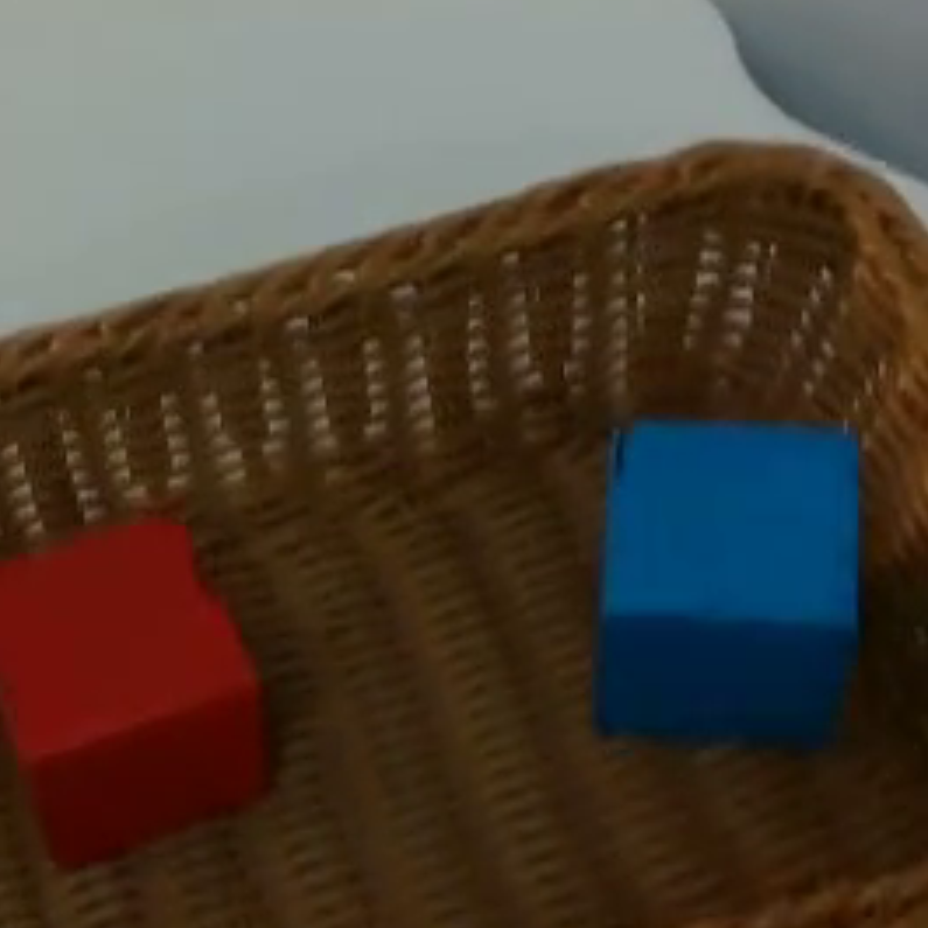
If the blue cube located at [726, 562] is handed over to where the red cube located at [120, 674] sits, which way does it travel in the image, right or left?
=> left
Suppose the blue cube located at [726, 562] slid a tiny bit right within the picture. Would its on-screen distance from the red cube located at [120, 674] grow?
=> yes
